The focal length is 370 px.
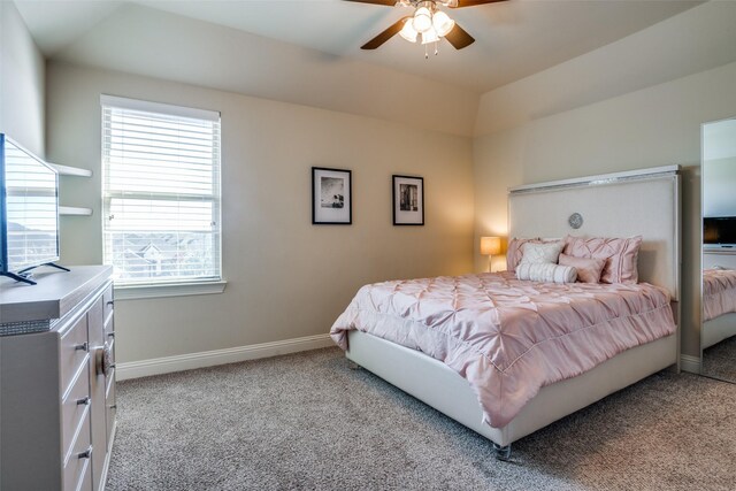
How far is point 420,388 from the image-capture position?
2299 millimetres

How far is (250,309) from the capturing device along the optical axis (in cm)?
342

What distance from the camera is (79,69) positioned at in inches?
108

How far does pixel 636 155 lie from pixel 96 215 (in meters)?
4.64

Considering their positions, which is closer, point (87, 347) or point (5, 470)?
point (5, 470)

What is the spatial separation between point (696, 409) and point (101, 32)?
15.7ft

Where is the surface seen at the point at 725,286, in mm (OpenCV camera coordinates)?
(2875, 333, 2943)

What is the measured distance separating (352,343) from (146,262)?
1825mm

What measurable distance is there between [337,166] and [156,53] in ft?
5.86

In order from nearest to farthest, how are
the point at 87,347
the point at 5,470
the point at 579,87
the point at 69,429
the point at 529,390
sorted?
the point at 5,470
the point at 69,429
the point at 87,347
the point at 529,390
the point at 579,87

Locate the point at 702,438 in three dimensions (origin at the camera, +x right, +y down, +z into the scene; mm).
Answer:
(1838, 1063, 2012)

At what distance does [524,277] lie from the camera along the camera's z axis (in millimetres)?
3420

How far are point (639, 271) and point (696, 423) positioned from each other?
1.42 meters

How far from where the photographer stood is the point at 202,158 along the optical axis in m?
3.22

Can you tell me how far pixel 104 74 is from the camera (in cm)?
282

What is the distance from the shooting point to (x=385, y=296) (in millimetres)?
2693

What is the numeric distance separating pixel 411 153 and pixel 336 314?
2078 mm

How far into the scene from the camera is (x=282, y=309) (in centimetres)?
358

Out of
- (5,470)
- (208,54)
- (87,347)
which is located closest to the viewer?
(5,470)

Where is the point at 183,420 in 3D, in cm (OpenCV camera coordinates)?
(-115, 109, 228)

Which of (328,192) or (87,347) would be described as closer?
(87,347)

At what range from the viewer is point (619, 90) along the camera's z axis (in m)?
3.41

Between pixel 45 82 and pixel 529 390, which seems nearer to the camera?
pixel 529 390
